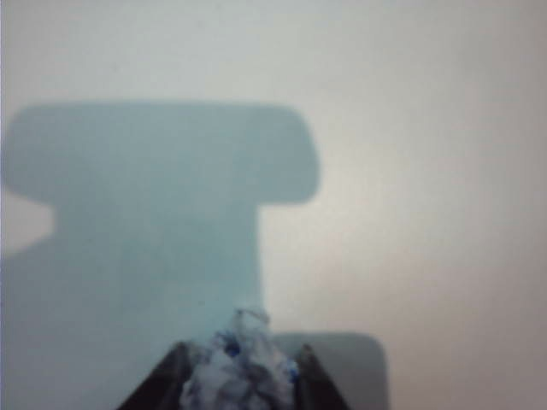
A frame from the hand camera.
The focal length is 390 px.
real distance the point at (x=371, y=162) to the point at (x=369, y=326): 4 cm.
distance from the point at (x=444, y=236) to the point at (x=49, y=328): 10 cm.
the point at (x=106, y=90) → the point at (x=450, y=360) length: 11 cm.
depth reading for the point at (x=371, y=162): 10 cm.
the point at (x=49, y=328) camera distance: 10 cm.
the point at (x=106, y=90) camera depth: 9 cm.
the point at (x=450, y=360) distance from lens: 10 cm.
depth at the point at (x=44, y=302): 10 cm.
